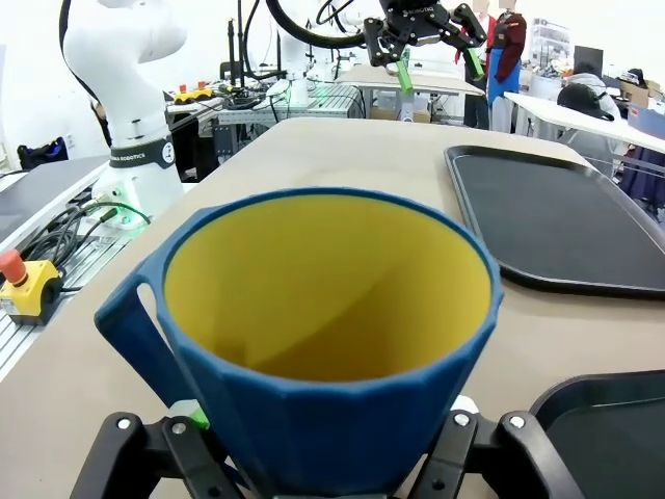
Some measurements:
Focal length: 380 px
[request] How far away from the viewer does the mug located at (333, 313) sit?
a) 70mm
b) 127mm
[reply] b) 127mm
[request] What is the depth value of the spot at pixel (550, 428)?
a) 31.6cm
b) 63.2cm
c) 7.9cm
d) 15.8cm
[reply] d) 15.8cm
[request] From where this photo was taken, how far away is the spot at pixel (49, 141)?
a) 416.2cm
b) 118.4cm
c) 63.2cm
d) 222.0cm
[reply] d) 222.0cm
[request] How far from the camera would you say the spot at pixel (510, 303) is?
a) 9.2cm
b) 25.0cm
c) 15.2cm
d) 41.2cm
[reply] b) 25.0cm
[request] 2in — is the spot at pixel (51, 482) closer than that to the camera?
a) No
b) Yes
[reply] a) No
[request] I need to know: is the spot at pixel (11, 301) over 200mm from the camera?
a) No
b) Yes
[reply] b) Yes
